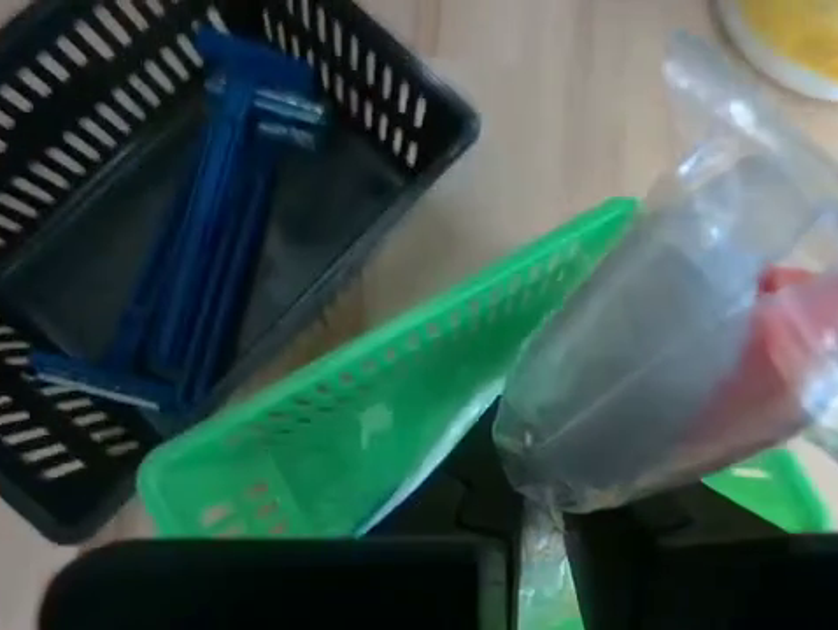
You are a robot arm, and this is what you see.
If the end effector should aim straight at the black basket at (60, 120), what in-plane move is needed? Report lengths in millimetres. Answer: Approximately 144 mm to the left and 52 mm up.
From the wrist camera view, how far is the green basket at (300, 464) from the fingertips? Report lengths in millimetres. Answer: It's 109 mm.
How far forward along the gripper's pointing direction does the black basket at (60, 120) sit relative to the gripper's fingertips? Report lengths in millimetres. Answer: 90 mm or so.
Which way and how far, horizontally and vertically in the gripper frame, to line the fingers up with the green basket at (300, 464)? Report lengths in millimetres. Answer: To line the gripper up with the green basket at (300, 464) in its own frame, it should move 73 mm to the left and 54 mm down.
